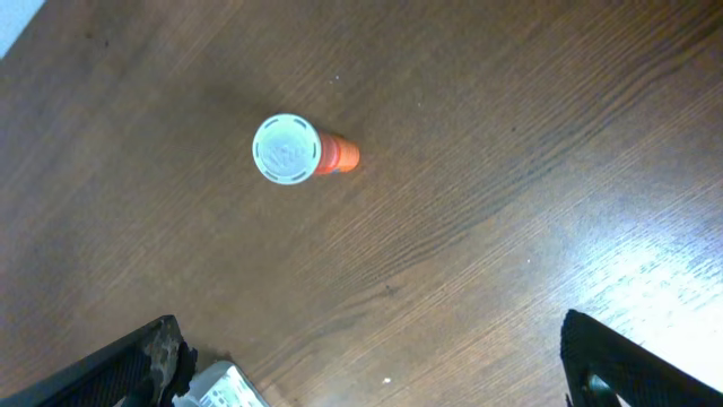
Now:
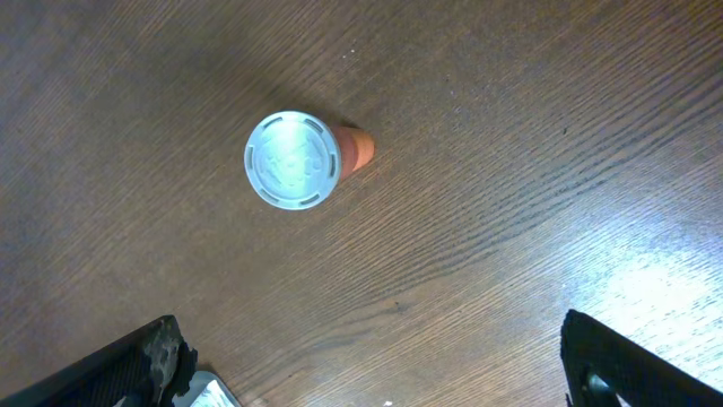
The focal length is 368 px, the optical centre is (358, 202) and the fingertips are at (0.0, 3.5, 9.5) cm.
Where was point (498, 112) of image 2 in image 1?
[458, 118]
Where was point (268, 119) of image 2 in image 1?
[268, 121]
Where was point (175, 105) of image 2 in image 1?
[196, 131]
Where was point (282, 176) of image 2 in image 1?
[279, 160]
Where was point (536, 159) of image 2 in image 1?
[493, 154]
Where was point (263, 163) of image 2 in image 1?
[266, 151]
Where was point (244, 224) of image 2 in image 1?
[256, 226]
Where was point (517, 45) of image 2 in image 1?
[468, 64]
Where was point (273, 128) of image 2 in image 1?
[272, 126]
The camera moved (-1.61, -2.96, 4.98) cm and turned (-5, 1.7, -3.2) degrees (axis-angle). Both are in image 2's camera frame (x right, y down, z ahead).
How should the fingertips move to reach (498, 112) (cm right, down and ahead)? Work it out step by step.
Match in image 1: (458, 118)
Lens distortion: small
Corrected for the turn = (458, 118) rotated by (5, -1.7, 3.2) degrees = (454, 90)
Disparity in x = 454 - 498 = -44 px
Pixels from centre = 454 - 358 = 96 px
Depth = (focal length · move right - pixels from centre · move ahead) / disparity = (368 · (-1.61) - 96 · 4.98) / (-44) = (-592.48 - 478.08) / (-44) = -1070.56 / (-44) = 24.3 cm
Right of the camera = (x - centre x) · depth / focal length = (498 - 358) · 24.3 / 368 = 9.2 cm
Down from the camera = (y - centre y) · depth / focal length = (112 - 202) · 24.3 / 368 = -5.9 cm
Offset = (right, down, depth) - fingertips = (9.2, -5.9, 24.3) - (0.0, 3.5, 9.5) = (9.2, -9.4, 14.8) cm
Is that point where the fingertips would close? no
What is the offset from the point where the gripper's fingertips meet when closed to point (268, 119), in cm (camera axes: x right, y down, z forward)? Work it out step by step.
Match in image 1: (268, 121)
Lens distortion: small
Corrected for the turn = (268, 121) rotated by (5, -1.7, 3.2) degrees = (260, 80)
Disparity in y = 80 - 119 = -39 px
Pixels from centre = 80 - 202 = -122 px
Depth = (focal length · move down - pixels from centre · move ahead) / disparity = (368 · (-2.96) - (-122) · 4.98) / (-39) = (-1089.28 - (-607.56)) / (-39) = -481.72 / (-39) = 12.4 cm
Right of the camera = (x - centre x) · depth / focal length = (268 - 358) · 12.4 / 368 = -3.0 cm
Down from the camera = (y - centre y) · depth / focal length = (119 - 202) · 12.4 / 368 = -2.8 cm
Offset = (right, down, depth) - fingertips = (-3.0, -2.8, 12.4) - (0.0, 3.5, 9.5) = (-3.0, -6.3, 2.9) cm
Is that point where the fingertips would close? no
